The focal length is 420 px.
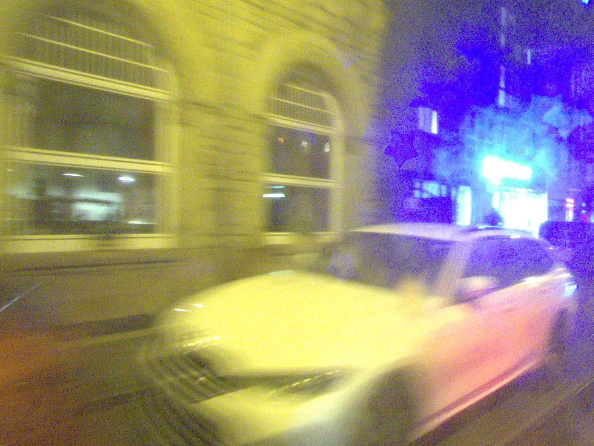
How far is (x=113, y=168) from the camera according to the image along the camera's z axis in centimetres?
528

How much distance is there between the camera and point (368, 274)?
4468 millimetres

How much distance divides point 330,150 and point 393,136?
31.7 feet

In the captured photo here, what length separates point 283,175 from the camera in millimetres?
7023

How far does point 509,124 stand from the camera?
21.8 m

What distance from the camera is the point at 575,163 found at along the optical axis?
28728mm

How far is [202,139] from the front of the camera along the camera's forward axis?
5.67 m

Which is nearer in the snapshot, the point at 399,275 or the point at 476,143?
the point at 399,275

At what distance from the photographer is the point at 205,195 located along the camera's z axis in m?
5.71

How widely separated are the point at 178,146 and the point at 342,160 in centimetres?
330

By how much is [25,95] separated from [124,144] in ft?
3.81

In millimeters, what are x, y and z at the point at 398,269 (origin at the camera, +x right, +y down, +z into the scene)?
(1094, 480, 4518)

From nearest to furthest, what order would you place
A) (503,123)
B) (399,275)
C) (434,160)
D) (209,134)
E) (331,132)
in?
(399,275) → (209,134) → (331,132) → (434,160) → (503,123)

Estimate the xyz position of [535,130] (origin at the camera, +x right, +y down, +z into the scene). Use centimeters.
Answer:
(1455, -544, 2575)

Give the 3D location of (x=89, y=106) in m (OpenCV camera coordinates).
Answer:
(-2.48, -1.34, 4.99)

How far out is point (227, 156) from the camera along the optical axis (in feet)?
18.8

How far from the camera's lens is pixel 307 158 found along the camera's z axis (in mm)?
8932

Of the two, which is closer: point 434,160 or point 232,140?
point 232,140

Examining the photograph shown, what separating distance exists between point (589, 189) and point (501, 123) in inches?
693

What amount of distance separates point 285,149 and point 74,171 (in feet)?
17.7

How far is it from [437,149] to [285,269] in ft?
54.1

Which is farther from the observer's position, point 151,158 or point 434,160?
point 434,160

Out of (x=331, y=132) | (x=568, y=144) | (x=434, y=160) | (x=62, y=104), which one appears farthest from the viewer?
(x=568, y=144)
